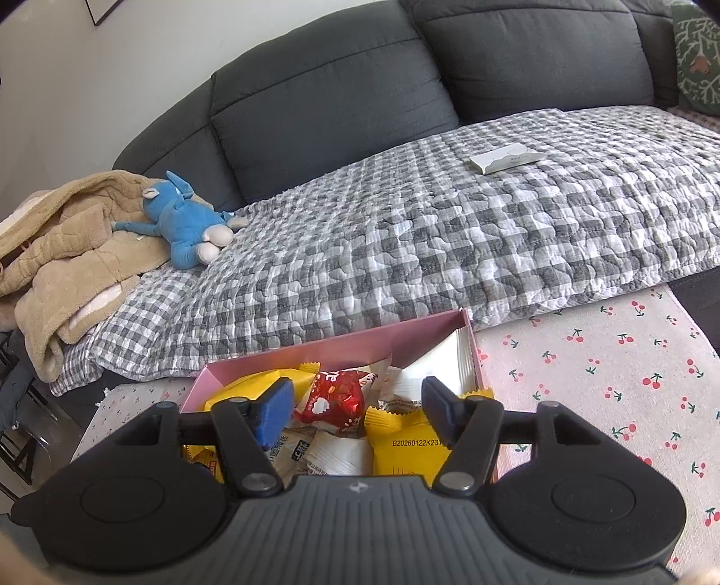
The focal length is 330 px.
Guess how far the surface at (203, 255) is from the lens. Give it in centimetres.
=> The surface at (203, 255) sits about 57.9 centimetres away.
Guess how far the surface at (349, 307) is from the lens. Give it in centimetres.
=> The surface at (349, 307) sits about 30.6 centimetres away.
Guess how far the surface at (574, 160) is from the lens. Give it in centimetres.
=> The surface at (574, 160) sits about 28.7 centimetres away.
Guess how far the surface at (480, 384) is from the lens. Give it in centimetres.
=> The surface at (480, 384) sits about 17.9 centimetres away.
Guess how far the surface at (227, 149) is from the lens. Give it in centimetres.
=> The surface at (227, 149) sits about 75.6 centimetres away.
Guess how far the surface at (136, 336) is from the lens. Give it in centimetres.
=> The surface at (136, 336) sits about 47.0 centimetres away.
